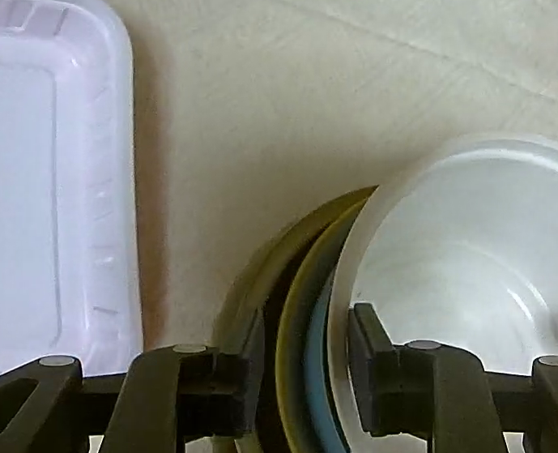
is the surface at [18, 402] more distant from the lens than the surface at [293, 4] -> No
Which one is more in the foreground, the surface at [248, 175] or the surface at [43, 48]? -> The surface at [43, 48] sits closer.
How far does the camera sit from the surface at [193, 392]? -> Around 0.098 m.
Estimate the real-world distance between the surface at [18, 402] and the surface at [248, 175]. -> That's roughly 0.231 m.
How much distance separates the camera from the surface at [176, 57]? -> 0.313 m.
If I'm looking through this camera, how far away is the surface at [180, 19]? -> Close to 0.319 m.
